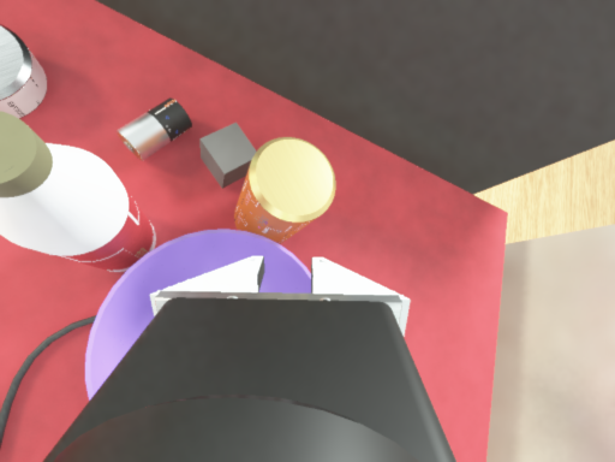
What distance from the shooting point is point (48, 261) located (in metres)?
0.253

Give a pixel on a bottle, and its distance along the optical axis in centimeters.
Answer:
[67, 202], 13.6 centimeters

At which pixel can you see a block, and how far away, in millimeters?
(227, 154), 283 millimeters

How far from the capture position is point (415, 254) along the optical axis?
37.8cm

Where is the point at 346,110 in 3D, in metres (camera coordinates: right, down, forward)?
(0.060, -0.185, 0.448)

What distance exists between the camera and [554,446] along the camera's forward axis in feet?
1.274

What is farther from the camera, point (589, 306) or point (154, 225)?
point (589, 306)

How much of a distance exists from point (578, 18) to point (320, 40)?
0.817ft

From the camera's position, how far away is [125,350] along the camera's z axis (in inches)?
9.12

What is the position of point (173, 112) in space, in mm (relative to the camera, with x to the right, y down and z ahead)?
(-130, -114, 283)

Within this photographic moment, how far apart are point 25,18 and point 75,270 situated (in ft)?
0.840

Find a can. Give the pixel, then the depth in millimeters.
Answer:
[285, 189], 206 millimeters

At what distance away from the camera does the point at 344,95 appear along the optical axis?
0.423 m

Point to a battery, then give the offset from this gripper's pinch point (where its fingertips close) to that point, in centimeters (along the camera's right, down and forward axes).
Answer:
(155, 129), offset (-13.3, -11.4, 11.8)

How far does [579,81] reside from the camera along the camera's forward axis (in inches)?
12.21

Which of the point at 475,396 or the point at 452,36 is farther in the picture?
the point at 475,396

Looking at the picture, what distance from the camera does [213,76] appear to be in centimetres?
34.0

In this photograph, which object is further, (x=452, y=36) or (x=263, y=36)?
(x=263, y=36)

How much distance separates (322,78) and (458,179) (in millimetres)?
301

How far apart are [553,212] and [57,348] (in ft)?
6.550

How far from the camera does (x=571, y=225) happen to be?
156.6 cm
